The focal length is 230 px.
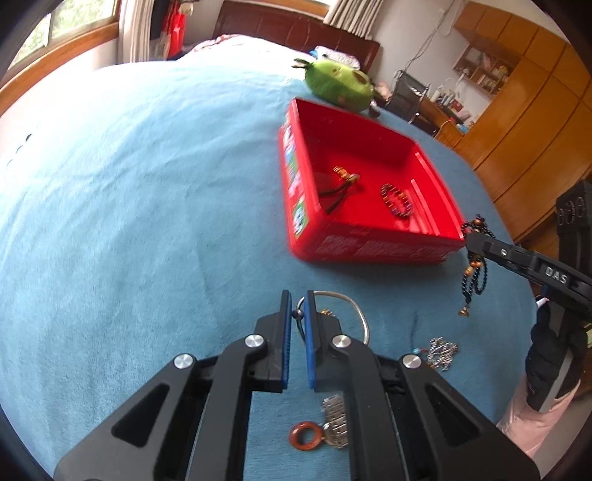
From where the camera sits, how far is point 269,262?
215 millimetres

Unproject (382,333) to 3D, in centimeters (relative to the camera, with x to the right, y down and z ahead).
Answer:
(8.9, 9.4, 21.4)

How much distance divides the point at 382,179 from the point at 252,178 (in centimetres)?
22.6

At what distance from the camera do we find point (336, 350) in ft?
0.246

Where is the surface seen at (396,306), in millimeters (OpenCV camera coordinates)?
(115, 72, 237)

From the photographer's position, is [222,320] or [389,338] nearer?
[222,320]

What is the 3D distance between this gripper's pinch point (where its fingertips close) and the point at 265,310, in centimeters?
6.9

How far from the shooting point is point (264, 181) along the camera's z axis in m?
0.266

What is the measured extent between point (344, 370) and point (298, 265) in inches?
6.18

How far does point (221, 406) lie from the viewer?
48mm

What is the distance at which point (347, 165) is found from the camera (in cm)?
34.5

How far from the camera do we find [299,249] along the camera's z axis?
0.728 ft

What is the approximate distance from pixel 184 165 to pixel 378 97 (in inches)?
100.38

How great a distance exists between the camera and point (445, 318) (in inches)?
10.05

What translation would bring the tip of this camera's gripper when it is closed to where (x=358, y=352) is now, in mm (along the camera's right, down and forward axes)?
(22, 4, -58)

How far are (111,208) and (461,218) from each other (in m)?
0.449

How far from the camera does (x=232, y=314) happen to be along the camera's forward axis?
17.8cm

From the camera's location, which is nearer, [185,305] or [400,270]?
[185,305]

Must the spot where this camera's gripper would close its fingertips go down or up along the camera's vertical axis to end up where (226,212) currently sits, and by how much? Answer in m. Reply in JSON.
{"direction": "up", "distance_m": 0.068}

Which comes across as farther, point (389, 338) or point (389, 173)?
point (389, 173)

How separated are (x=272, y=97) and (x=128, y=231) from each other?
384mm

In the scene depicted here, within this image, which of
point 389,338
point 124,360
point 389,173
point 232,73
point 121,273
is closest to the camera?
point 124,360

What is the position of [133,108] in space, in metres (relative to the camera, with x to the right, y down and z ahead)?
(-0.288, -0.240, 0.270)

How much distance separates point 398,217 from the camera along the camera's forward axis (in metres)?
0.321

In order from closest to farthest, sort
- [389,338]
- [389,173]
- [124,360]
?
[124,360] → [389,338] → [389,173]

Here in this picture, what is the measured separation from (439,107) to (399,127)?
89.18 inches

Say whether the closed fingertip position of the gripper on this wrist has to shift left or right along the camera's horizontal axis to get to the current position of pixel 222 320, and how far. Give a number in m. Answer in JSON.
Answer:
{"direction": "left", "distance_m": 0.061}
